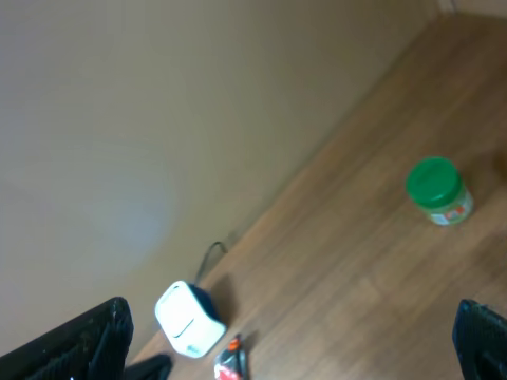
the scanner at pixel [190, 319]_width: 103 millimetres
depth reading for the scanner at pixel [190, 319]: 636 millimetres
